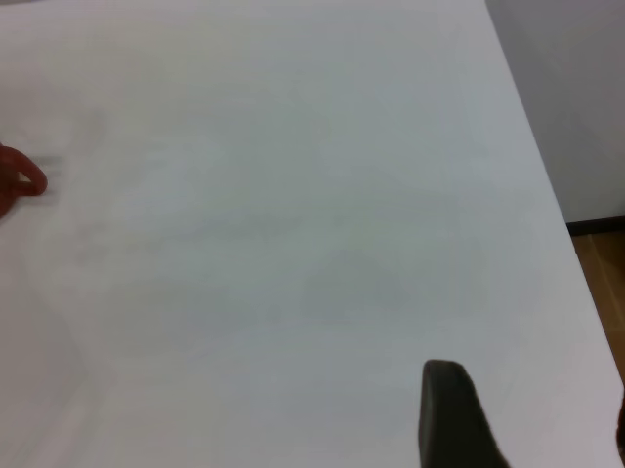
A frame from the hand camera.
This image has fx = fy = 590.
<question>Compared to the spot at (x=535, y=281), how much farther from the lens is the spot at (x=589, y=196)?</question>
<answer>Around 84.5 centimetres.</answer>
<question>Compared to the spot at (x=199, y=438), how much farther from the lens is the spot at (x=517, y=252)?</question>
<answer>Around 7.9 centimetres.</answer>
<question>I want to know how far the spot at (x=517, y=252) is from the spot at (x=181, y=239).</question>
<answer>Around 30.1 centimetres.</answer>
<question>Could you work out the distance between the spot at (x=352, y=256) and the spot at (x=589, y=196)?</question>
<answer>Around 103.3 centimetres.</answer>
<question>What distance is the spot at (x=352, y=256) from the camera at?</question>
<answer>Around 52.8 centimetres.</answer>
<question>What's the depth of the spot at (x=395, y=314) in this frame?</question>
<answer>Around 50.1 centimetres.</answer>
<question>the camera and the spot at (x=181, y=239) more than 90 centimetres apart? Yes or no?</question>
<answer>No.</answer>
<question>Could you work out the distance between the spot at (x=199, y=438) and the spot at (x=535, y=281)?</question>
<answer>Around 30.8 centimetres.</answer>
